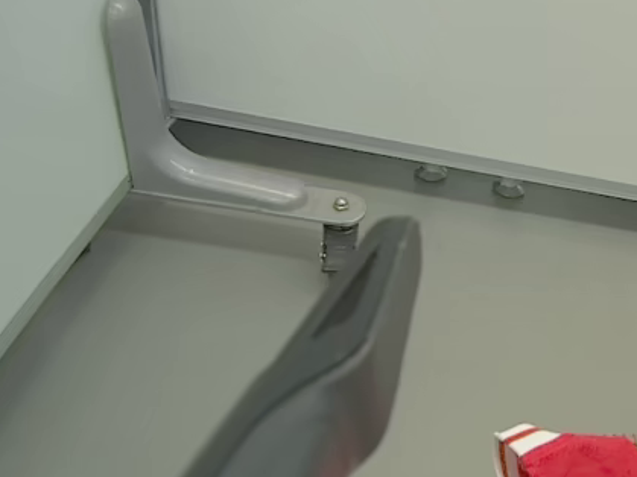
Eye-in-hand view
> how far away is the spot at pixel (164, 344) from the spot at pixel (434, 363)
Use m. Round it. Number only.
0.25
> Which sits further from the lens, the spot at pixel (107, 208) or the spot at pixel (608, 458)?
spot at pixel (107, 208)
> depth from camera for the spot at pixel (164, 344)
Use m. Round it. Number only.
0.75
